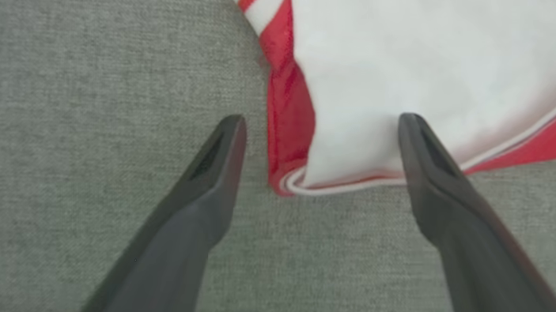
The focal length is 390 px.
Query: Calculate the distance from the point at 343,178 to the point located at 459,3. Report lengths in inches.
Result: 2.8 inches.
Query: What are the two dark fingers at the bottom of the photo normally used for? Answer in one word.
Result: Gripping
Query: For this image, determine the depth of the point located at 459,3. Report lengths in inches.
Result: 4.8 inches.
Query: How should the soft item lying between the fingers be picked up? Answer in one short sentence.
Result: Pinch its edge gently and lift slowly so it doesn't bunch up or slip.
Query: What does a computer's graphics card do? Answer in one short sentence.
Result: It produces the images that are shown on the screen.
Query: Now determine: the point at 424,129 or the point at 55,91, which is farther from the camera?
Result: The point at 55,91.
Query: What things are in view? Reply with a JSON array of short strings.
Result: ["red and white cloth", "grey woven surface", "two dark gripper fingers"]
